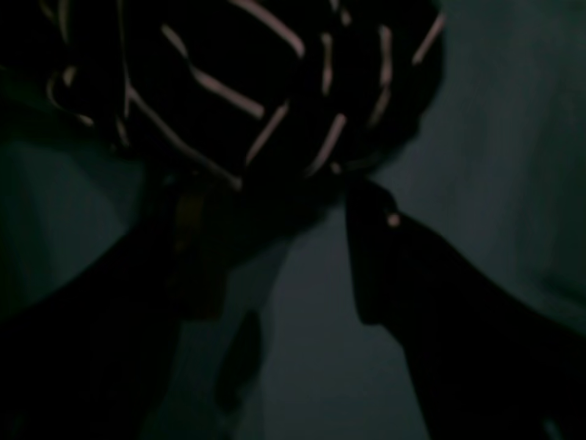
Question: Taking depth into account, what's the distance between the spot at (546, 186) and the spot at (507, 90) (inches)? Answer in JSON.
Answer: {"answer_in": 3}

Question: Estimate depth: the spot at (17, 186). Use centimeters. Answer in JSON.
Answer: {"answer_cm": 17}

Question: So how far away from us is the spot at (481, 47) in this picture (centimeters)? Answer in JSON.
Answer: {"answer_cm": 22}

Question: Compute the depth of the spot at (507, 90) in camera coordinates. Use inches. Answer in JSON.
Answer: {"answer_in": 9}

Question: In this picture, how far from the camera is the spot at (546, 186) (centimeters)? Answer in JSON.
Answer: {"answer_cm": 22}

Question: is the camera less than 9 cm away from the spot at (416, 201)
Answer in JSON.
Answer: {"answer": false}

